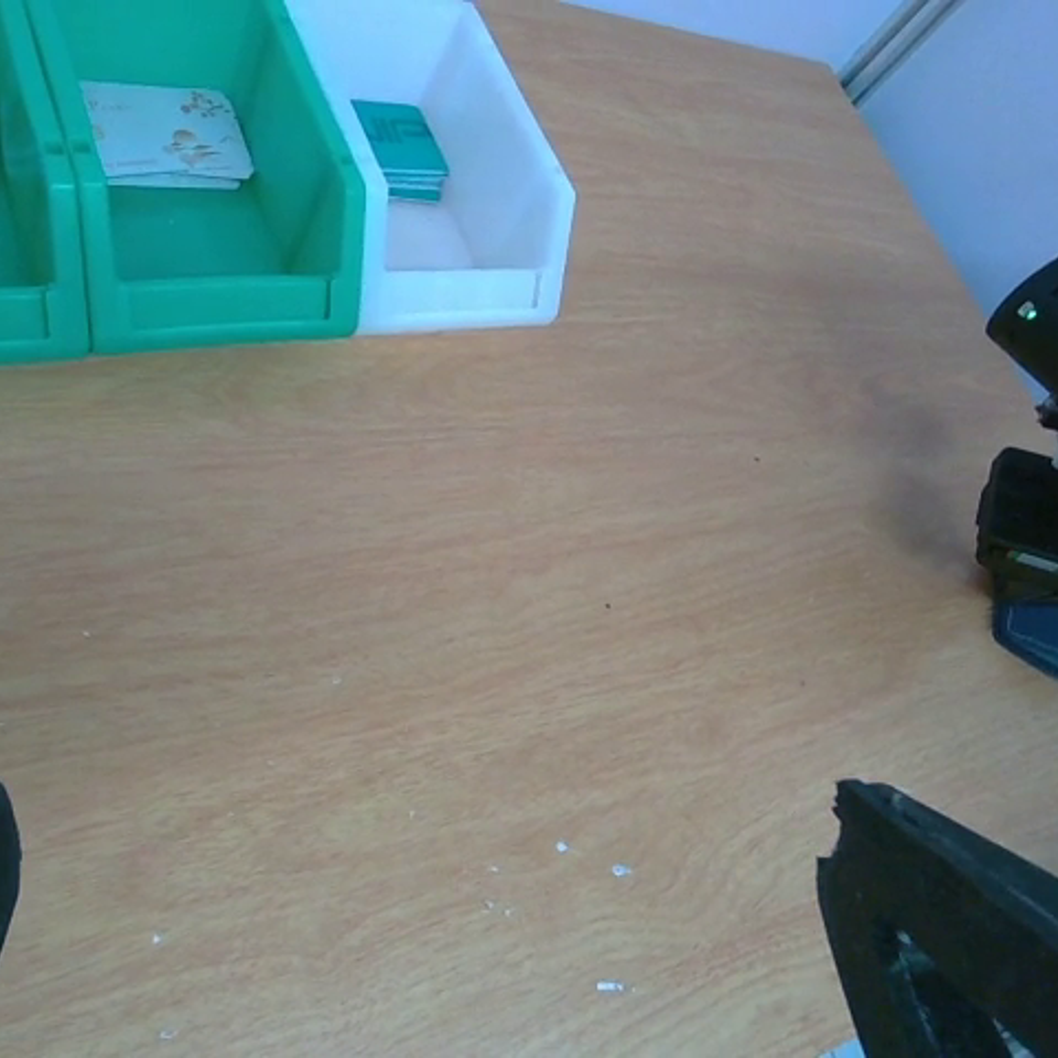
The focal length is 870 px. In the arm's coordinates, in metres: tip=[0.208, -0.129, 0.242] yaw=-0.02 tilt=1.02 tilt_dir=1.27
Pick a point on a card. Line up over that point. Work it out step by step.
Card: at (150, 131)
Spot straight below the gripper: (131, 935)
Error right in the picture ≈ -0.053 m, after correcting for the viewing angle (in raw pixels, the point is right of the landing spot)
Error up in the picture ≈ 0.359 m
Picture right, in the arm's axes = (cos(yaw), sin(yaw)) = (cos(-0.02), sin(-0.02)) = (1.000, -0.020)
Picture up, in the arm's axes = (-sin(yaw), cos(yaw)) = (0.020, 1.000)
Move = error right × picture right + error up × picture up = -0.053 × (1.000, -0.020) + 0.359 × (0.020, 1.000) = (-0.046, 0.360) m
Goal = tip + move = (0.208, -0.129) + (-0.046, 0.360) = (0.162, 0.231) m
Length of the move = √((-0.046)² + 0.360²) = 0.363 m
Lined up already (within 0.02 m)? 0.363 ≥ 0.02, so no
